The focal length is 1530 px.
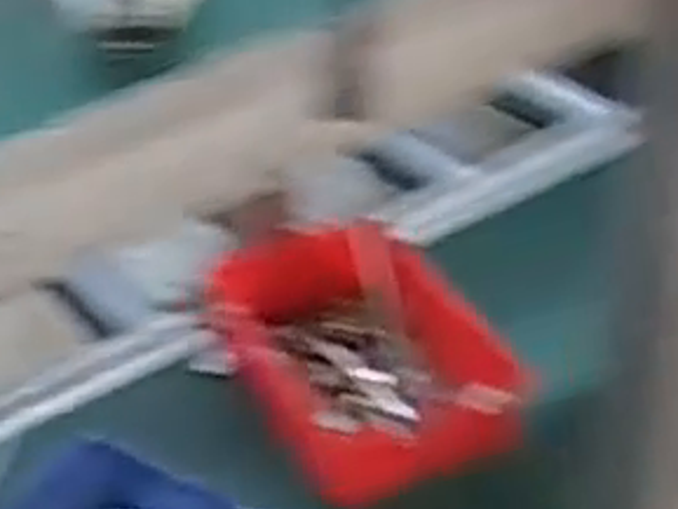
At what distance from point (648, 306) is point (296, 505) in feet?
0.955

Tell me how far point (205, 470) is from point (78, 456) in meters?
0.106

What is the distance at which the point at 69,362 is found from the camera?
1.034 meters

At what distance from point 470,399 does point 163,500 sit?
0.610 feet

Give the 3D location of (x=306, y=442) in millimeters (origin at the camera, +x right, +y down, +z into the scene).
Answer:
(-21, 117, 958)

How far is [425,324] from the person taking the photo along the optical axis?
100.1 centimetres

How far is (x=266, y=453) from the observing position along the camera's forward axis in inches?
38.31

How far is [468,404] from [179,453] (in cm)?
19.2

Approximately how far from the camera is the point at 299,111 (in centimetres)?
50.9

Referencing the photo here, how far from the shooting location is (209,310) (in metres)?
1.029

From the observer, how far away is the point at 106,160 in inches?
20.28

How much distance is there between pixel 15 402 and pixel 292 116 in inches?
21.41

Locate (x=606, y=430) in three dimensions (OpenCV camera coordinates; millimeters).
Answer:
(135, 90, 804)

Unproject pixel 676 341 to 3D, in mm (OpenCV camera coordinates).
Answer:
(159, 41, 754)

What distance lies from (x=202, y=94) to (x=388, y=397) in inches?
20.38

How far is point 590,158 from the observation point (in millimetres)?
1098

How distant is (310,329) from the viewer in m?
1.049

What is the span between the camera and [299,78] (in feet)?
1.638
